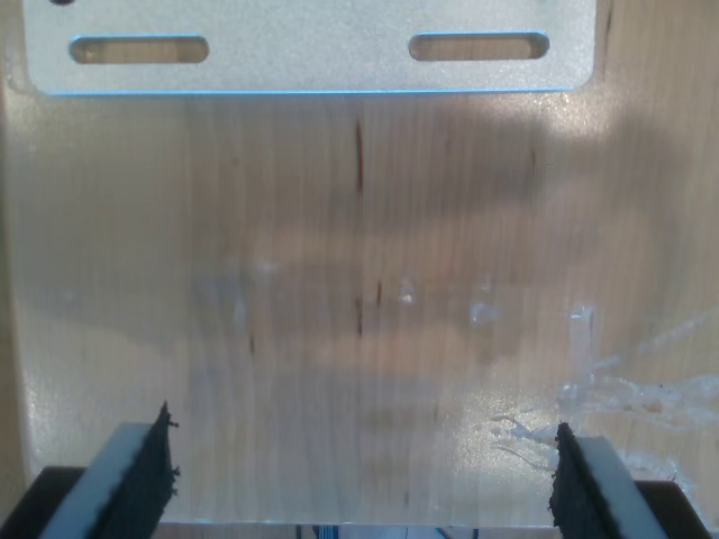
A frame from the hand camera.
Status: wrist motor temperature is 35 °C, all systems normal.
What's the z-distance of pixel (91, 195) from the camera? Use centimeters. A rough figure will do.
17
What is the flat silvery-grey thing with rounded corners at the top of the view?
It looks like a metal plate with elongated slots cut through it.
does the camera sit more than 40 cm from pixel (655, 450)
no
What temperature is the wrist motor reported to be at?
The wrist motor is reported to be at 35 °C.
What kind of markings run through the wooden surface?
It has fine straight grain lines with a few short dark streaks.
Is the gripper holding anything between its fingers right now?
No, nothing.
